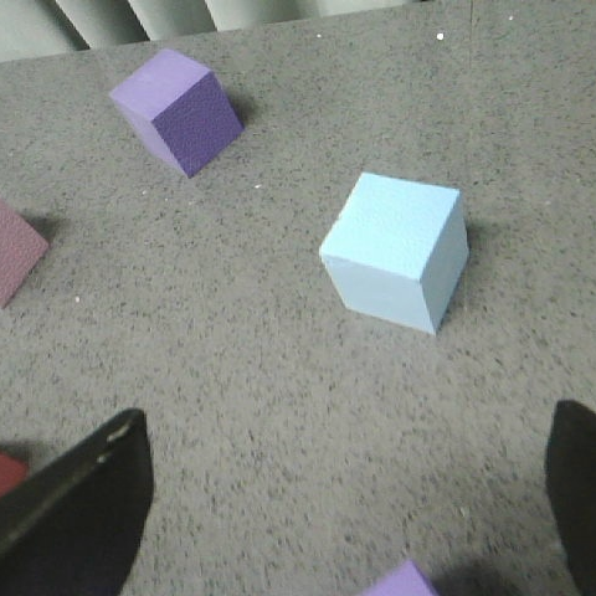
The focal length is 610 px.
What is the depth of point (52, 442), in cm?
37.6
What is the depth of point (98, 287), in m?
0.436
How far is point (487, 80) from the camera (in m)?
0.457
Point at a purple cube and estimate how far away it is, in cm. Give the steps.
Position in the image: (171, 99)
Edge pixels: (142, 141), (216, 80)
Size in pixels = sqrt((216 - 142)**2 + (141 - 80)**2) = 96 px
True size ~ 7.5 cm
Depth = focal length * true size / size in pixels = 610 * 7.5 / 96 = 47.7 cm
